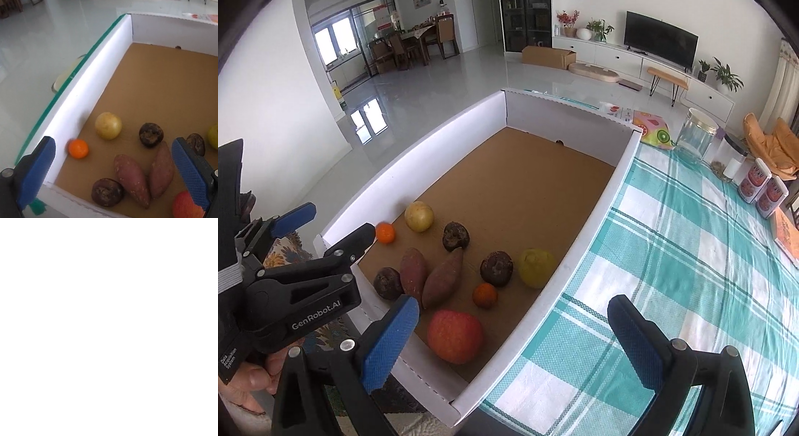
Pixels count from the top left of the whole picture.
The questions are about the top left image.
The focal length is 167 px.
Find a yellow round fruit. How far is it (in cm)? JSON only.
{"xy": [108, 130], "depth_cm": 27.2}
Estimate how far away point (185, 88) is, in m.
0.345
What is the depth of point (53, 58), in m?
1.561
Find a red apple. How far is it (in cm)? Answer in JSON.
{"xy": [184, 210], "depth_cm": 15.5}
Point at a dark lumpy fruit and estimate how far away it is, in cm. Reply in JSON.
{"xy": [151, 135], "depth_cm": 26.4}
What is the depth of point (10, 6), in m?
3.089
